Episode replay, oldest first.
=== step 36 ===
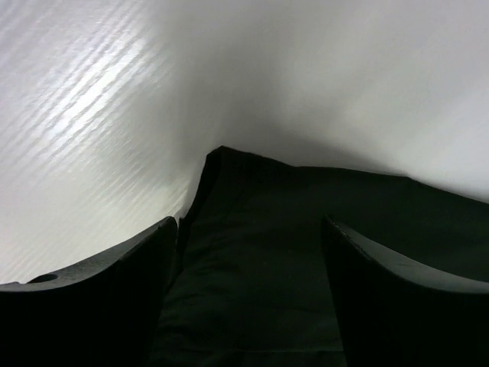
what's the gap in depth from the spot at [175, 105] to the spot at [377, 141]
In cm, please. 3.5
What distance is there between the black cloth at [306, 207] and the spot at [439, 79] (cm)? 11.3
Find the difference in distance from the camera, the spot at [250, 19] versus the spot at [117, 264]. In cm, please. 5.7
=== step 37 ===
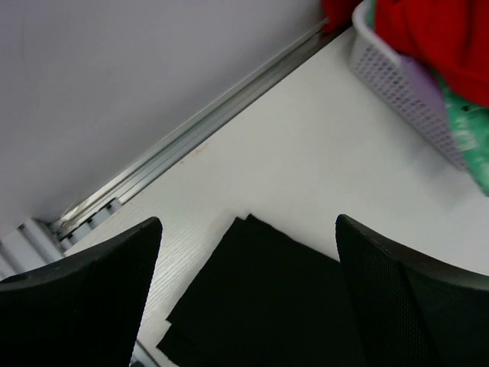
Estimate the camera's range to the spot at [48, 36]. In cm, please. 21.3
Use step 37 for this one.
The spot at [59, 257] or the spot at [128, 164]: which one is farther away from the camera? spot at [128, 164]
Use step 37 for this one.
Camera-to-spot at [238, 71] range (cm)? 49.4
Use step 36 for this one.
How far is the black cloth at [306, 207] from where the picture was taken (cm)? 19.3
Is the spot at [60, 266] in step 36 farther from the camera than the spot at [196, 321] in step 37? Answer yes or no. no
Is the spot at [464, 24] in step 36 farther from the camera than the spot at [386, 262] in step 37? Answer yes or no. yes
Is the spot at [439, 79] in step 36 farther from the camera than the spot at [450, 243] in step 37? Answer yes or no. no
